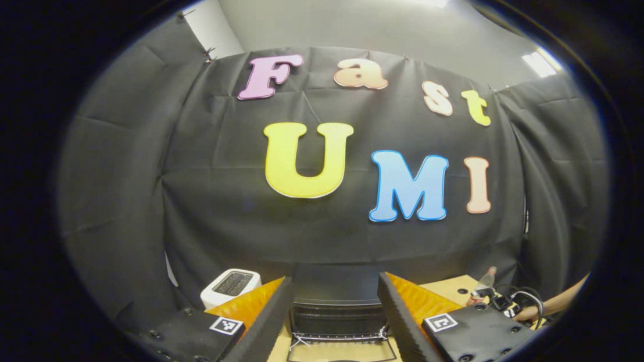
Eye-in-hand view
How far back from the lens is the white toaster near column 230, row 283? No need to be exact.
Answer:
It's about 43 centimeters away.
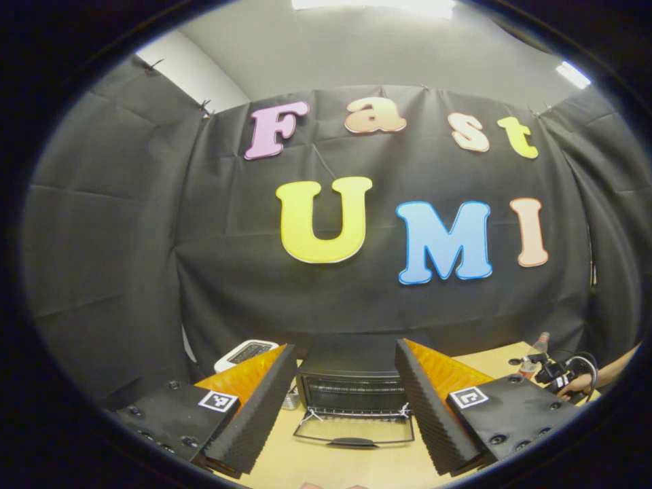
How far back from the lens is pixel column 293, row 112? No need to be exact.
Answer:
It's about 82 centimeters away.
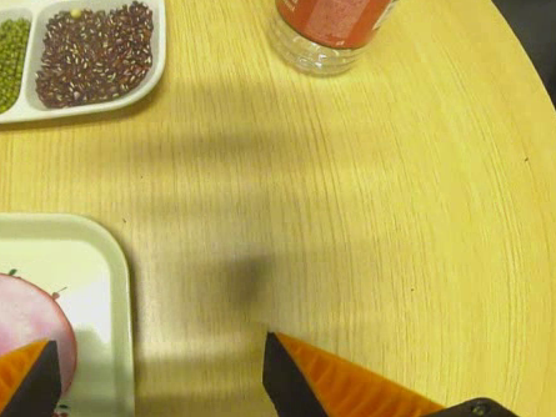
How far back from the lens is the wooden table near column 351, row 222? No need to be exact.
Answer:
It's about 21 centimeters away.
